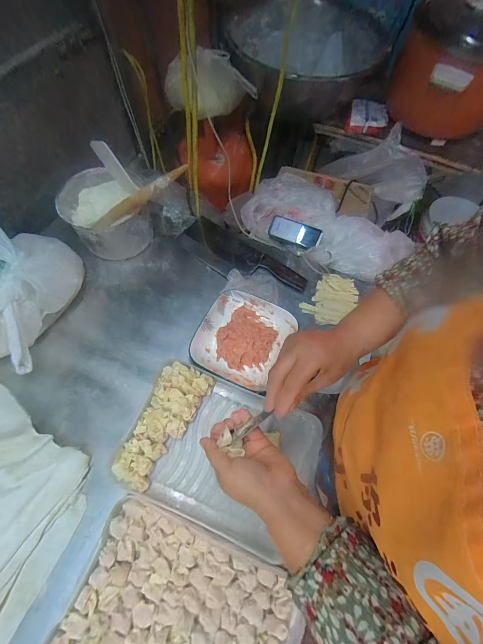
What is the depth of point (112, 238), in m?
0.56
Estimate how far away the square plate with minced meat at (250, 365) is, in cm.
55.6
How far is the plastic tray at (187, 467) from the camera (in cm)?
47.7
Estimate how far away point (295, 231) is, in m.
0.69
